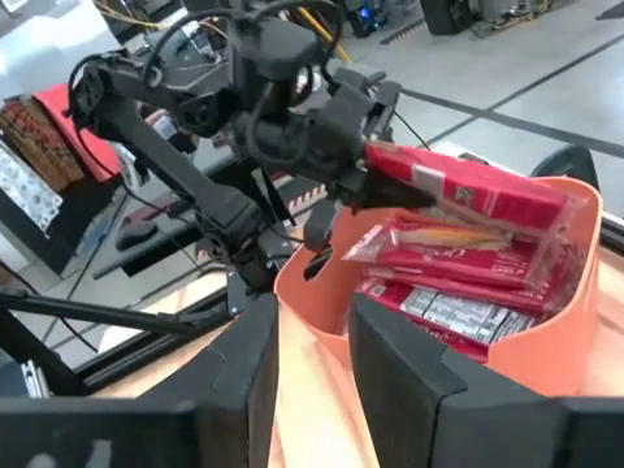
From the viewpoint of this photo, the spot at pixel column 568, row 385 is 0.33 m away.
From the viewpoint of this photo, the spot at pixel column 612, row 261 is 0.43 m away.
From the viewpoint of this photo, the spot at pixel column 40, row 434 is 0.03 m away.
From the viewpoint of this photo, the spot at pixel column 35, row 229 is 3.53 m away.
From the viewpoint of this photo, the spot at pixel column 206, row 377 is 0.06 m away.
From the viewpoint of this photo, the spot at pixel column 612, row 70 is 2.43 m away.
